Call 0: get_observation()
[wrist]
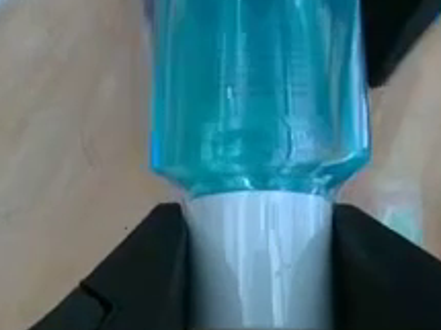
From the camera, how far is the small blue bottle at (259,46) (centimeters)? 9.8cm
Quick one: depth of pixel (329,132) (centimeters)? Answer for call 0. 9.7cm
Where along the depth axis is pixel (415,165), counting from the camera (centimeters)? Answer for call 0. 33.8cm
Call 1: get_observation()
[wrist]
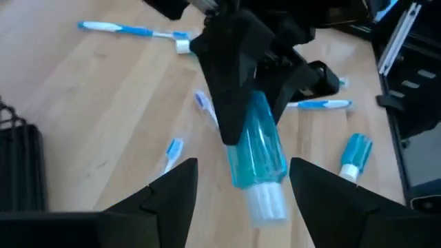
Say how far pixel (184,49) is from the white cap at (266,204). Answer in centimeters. 33.0cm
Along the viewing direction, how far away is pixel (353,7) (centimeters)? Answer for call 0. 10.7cm
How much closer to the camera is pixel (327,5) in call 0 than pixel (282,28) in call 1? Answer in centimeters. 6.0cm
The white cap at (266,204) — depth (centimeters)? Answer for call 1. 11.7cm
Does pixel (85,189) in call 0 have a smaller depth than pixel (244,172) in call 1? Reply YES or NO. NO
